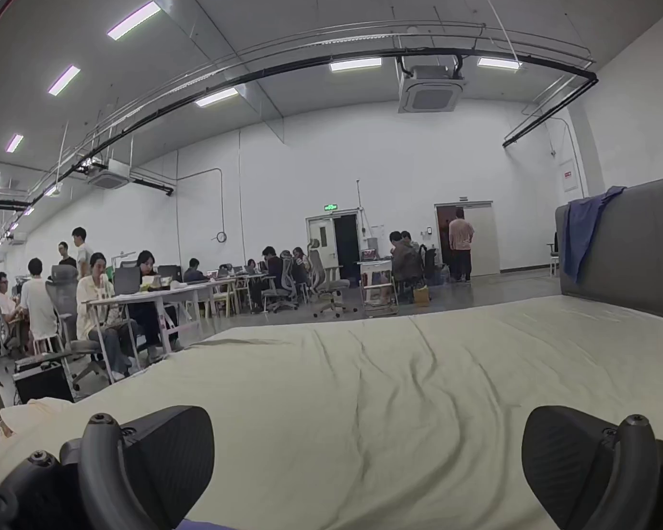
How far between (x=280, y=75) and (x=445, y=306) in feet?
20.183

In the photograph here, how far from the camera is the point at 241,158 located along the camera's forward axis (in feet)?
25.329

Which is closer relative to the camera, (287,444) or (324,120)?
(287,444)

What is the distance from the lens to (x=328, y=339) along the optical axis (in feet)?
3.583

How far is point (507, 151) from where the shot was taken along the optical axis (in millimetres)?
6342

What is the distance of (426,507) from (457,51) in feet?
14.892

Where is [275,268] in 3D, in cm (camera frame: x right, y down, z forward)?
(-103.3, 6.2, 496.7)

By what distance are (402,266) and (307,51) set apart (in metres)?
4.708

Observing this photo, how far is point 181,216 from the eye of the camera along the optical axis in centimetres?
809.9

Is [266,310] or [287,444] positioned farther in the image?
[266,310]

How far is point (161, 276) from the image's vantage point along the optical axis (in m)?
2.356

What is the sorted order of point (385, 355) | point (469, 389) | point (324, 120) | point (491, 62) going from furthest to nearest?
1. point (324, 120)
2. point (491, 62)
3. point (385, 355)
4. point (469, 389)

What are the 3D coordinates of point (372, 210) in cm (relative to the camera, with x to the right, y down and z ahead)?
(108.0, -147.0, 712.2)

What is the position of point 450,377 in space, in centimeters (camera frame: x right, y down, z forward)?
(28.7, 27.7, 58.8)

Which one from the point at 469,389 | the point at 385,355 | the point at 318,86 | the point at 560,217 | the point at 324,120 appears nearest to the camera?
the point at 469,389

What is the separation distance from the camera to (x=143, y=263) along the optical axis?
2.475 meters

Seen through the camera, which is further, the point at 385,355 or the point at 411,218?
the point at 411,218

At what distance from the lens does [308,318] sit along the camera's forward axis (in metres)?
4.082

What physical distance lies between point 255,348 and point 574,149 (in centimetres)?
858.6

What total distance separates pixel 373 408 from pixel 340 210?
6.977 metres

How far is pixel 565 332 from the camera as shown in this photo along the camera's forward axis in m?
0.656

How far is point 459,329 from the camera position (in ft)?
3.134

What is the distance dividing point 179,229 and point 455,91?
8462mm
